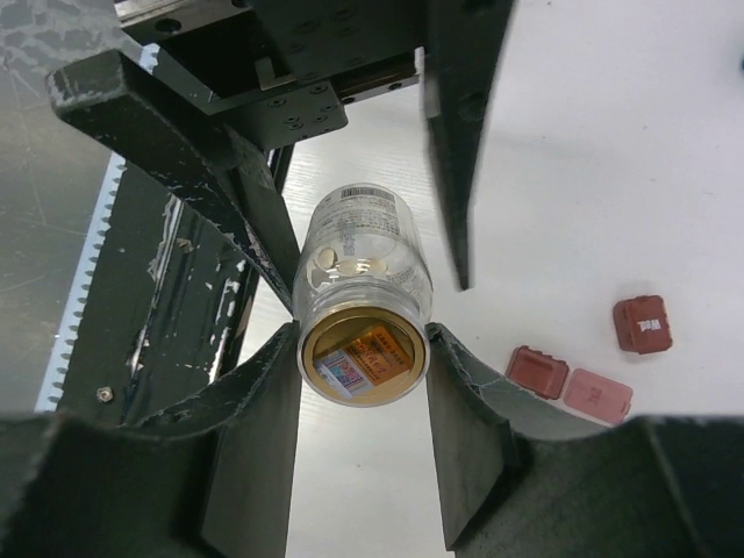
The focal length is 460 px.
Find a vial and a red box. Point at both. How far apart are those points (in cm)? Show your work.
Vial: pixel (363, 281), depth ≈ 13.5 cm
Red box: pixel (642, 324), depth ≈ 31.6 cm
Gap across the image ≈ 19.5 cm
Depth gap = 31.6 - 13.5 = 18.1 cm
Distance = √(gap across the image² + depth gap²) = √(19.5² + 18.1²) = 26.6 cm
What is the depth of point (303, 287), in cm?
14.9
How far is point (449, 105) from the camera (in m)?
0.128
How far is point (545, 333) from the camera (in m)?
0.339
